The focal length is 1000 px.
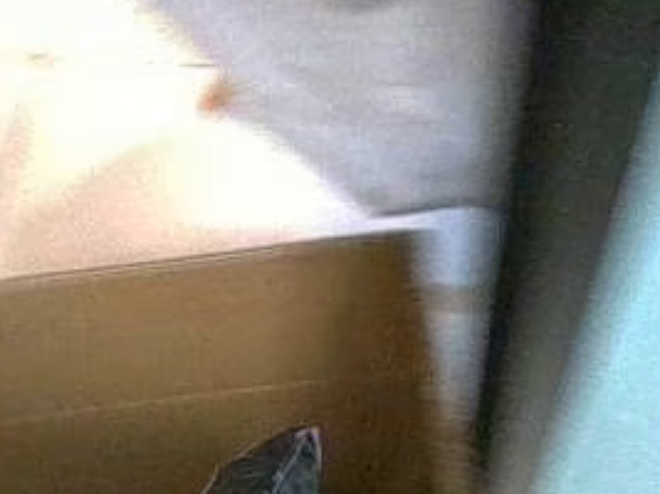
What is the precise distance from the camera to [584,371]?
0.387 m

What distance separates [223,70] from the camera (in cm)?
77.8

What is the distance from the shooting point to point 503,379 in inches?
16.43

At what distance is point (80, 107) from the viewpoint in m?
1.066

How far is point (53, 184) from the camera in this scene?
101.5 centimetres

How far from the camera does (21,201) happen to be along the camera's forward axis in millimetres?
1006
